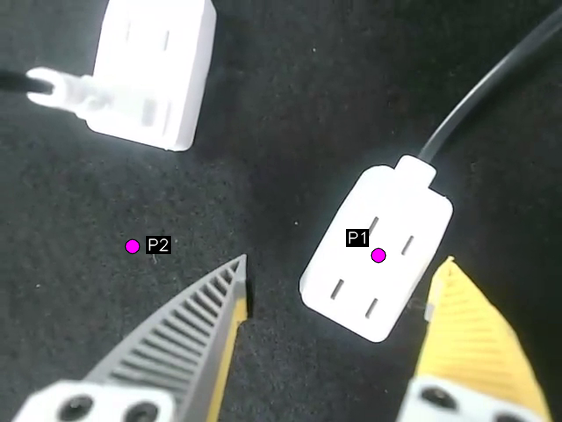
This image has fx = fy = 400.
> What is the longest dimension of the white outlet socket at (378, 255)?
approximately 5.5 centimetres
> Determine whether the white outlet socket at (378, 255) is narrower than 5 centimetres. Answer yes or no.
yes
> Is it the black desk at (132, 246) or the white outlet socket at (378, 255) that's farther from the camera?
the black desk
